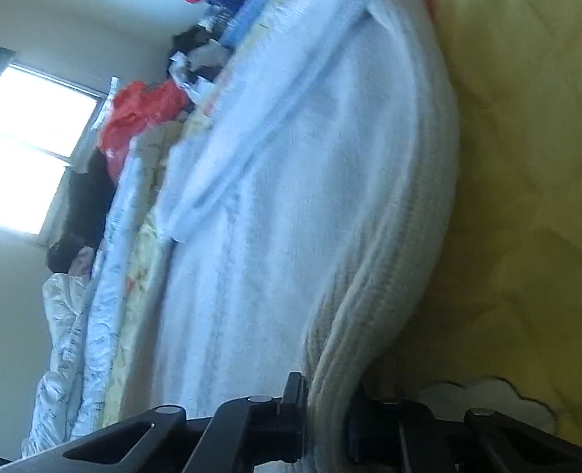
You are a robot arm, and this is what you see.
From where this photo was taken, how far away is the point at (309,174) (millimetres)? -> approx. 265 mm
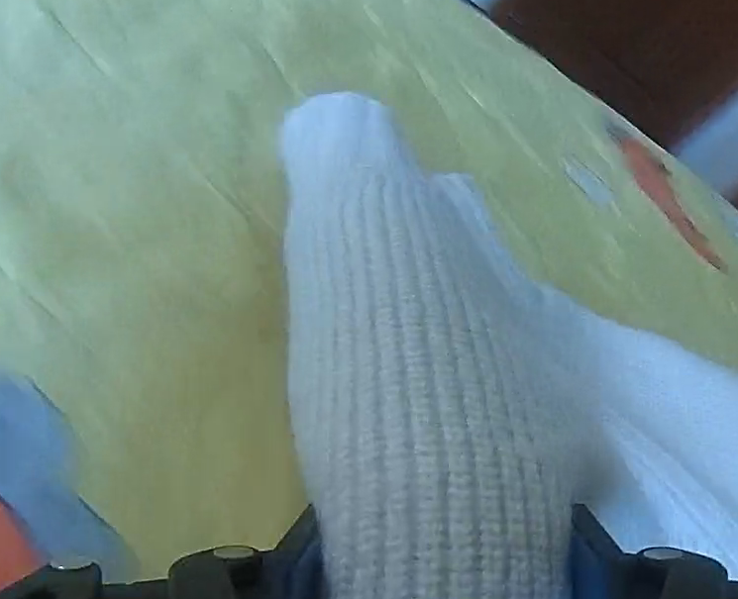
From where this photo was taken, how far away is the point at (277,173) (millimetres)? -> approx. 342 mm
